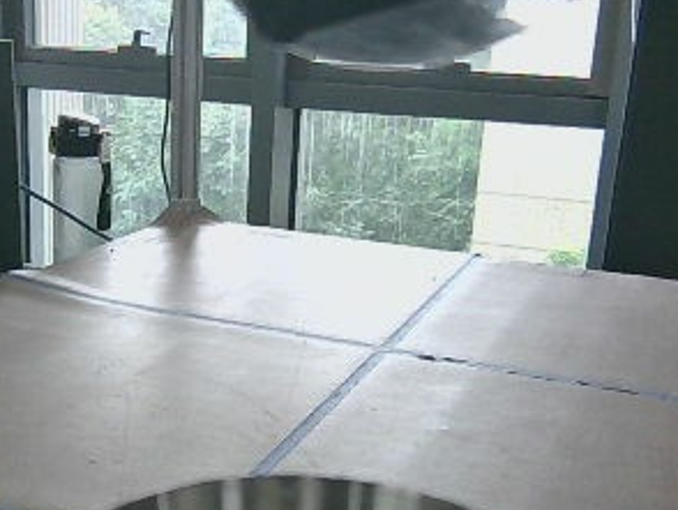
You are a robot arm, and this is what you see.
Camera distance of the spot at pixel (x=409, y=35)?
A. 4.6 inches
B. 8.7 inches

A.

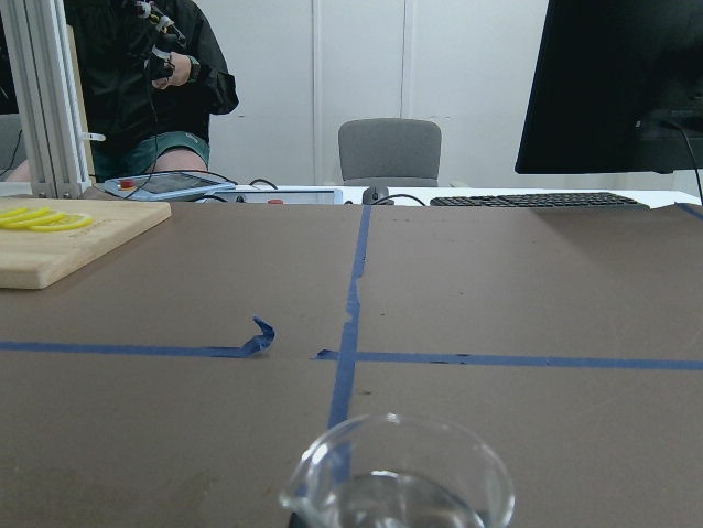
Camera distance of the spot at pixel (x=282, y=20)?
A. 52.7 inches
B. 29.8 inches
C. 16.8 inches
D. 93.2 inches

D.

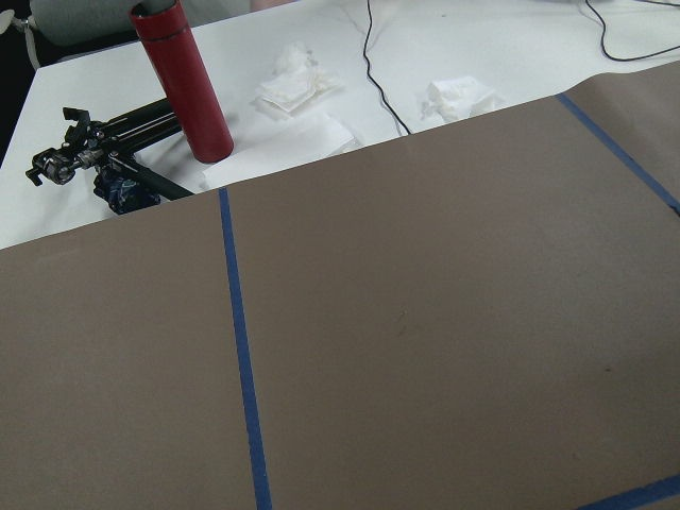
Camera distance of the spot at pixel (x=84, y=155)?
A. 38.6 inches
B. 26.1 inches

B.

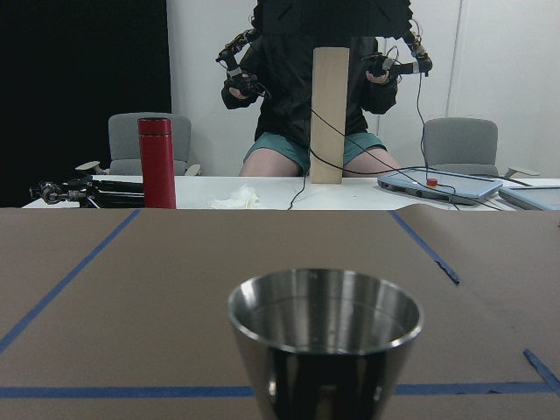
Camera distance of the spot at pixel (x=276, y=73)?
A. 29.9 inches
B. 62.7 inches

B.

